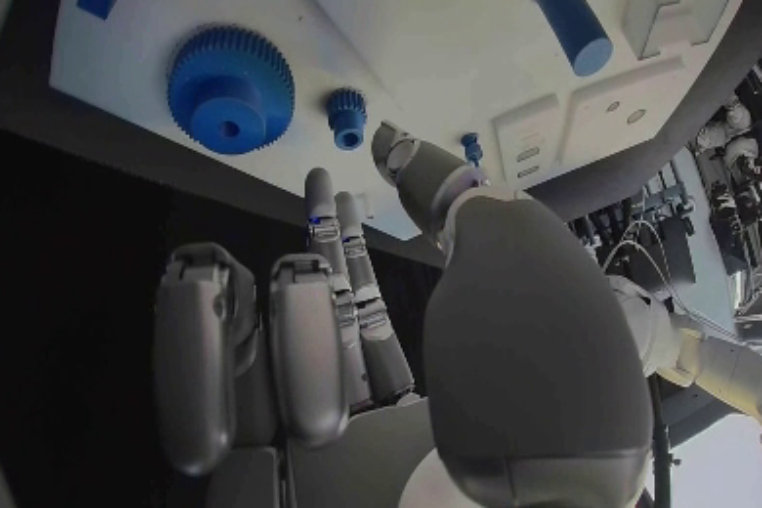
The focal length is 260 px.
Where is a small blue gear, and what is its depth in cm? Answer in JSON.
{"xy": [348, 114], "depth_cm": 12.3}
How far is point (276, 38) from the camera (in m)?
0.087
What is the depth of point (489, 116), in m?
0.177
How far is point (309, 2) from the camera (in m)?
0.080
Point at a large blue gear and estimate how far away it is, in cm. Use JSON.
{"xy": [231, 86], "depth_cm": 8.3}
